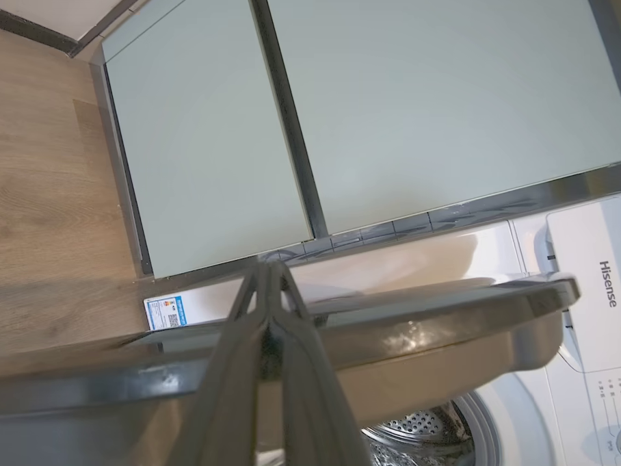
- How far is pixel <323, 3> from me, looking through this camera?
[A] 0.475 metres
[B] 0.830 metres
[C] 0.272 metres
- A
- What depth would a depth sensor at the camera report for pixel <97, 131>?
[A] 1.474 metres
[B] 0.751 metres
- B
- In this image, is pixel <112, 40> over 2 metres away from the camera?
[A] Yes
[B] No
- B
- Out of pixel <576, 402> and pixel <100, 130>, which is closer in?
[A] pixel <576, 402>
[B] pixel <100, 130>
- A
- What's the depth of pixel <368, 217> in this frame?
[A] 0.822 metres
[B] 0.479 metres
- B
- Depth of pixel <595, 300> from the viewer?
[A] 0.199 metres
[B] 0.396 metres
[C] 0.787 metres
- B
